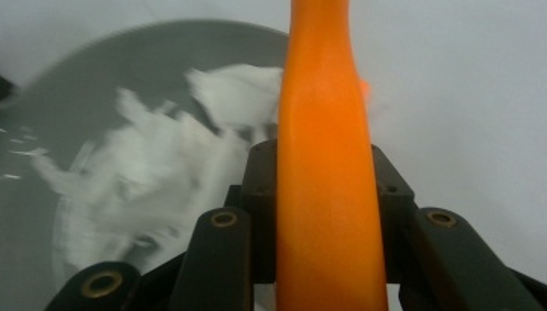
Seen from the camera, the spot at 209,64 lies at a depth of 0.18 m.
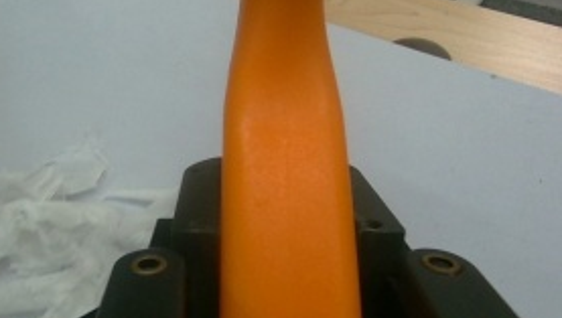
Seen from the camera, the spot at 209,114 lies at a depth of 0.28 m.
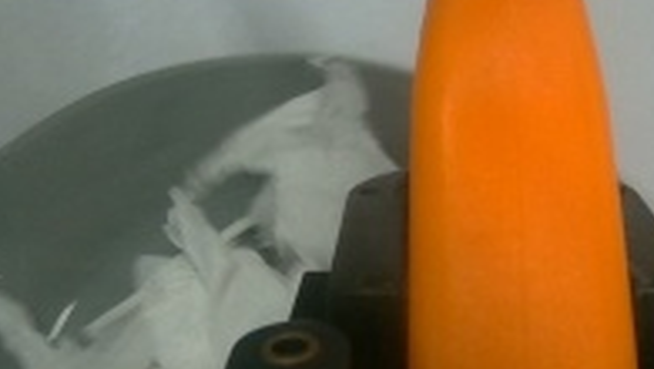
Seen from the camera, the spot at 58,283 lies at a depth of 0.19 m.
